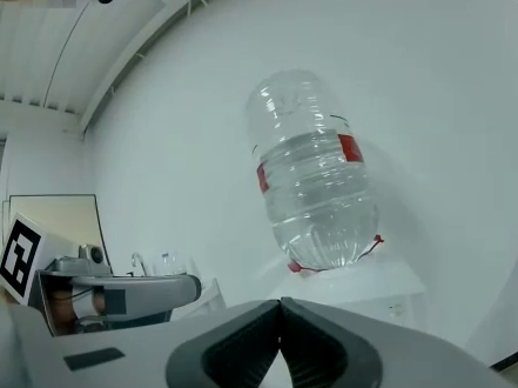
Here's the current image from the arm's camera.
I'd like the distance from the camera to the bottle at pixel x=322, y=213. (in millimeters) It's 301 mm away.
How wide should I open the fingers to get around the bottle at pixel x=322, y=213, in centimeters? That'd be about 20.9 cm.
